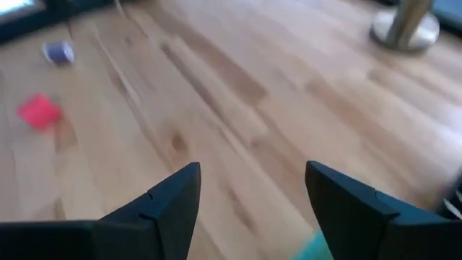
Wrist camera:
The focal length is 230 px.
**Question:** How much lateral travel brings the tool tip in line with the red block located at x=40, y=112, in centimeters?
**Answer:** 29.9 centimeters to the left

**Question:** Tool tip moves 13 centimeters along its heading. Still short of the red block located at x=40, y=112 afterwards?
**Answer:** Yes

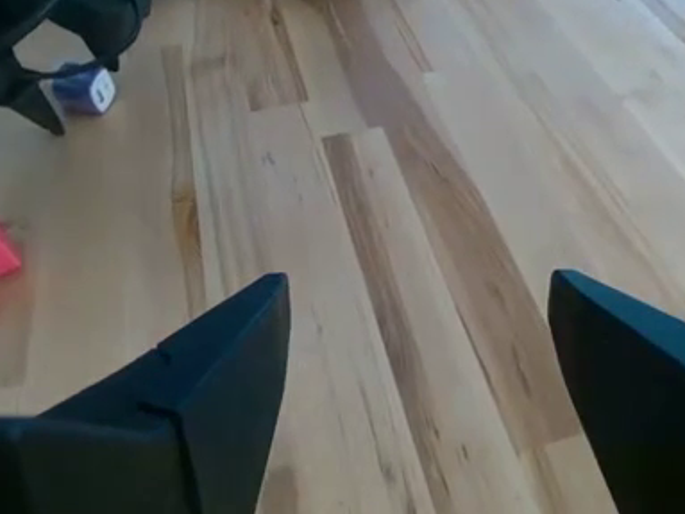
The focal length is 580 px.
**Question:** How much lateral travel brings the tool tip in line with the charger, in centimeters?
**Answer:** 22.0 centimeters to the left

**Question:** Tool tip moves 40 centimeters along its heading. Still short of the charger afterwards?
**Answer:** No

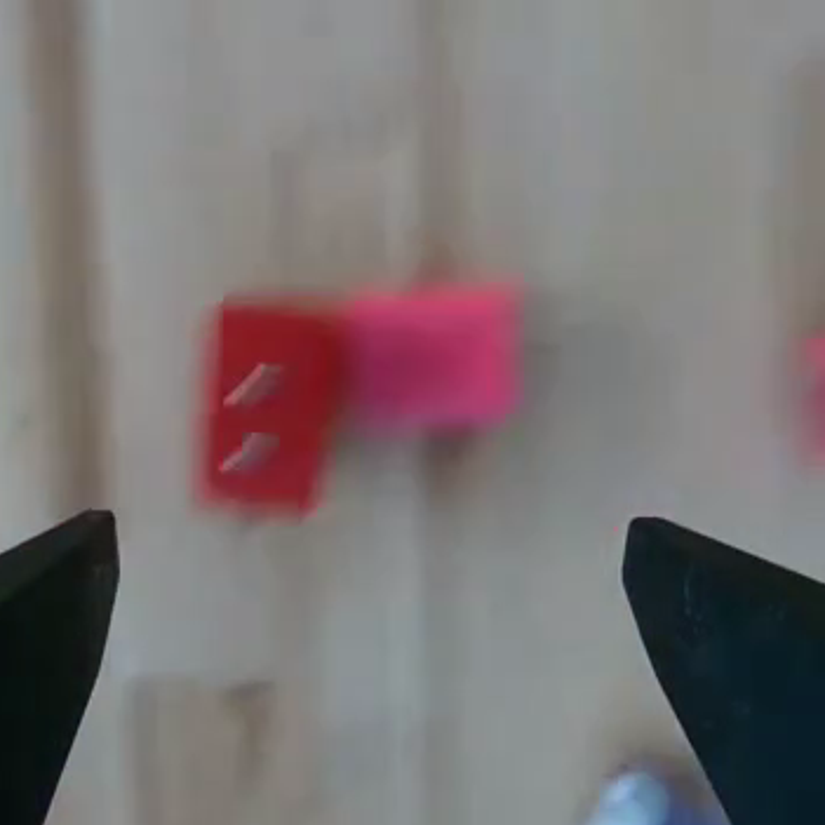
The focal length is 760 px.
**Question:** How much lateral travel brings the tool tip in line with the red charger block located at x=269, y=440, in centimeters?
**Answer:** 1.7 centimeters to the left

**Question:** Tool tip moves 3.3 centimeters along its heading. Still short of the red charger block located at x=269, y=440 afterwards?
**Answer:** Yes

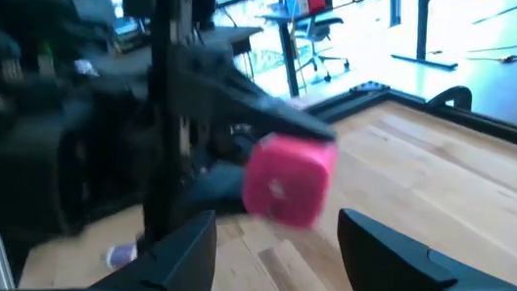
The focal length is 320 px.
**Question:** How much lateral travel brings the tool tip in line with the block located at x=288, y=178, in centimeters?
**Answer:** 0.4 centimeters to the right

